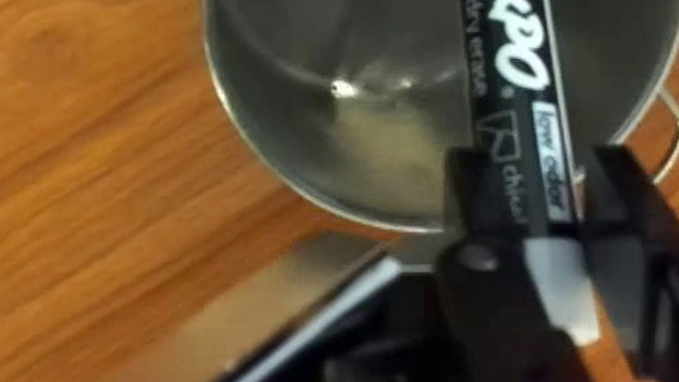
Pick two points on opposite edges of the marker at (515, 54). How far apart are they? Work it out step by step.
Real span ≈ 1.6 cm
Endpoints: (466, 62), (555, 49)
Span in pixels = √((555 - 466)² + (62 - 49)²) = 90 px
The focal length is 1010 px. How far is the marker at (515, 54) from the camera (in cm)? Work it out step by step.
Distance = focal length · real span / span in pixels = 1010 · 1.6 / 90 = 18.0 cm
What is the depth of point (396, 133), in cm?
22.9
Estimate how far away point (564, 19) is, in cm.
23.1
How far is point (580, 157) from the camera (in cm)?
21.2
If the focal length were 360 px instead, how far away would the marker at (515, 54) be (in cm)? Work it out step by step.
Distance = focal length · real span / span in pixels = 360 · 1.6 / 90 = 6.4 cm
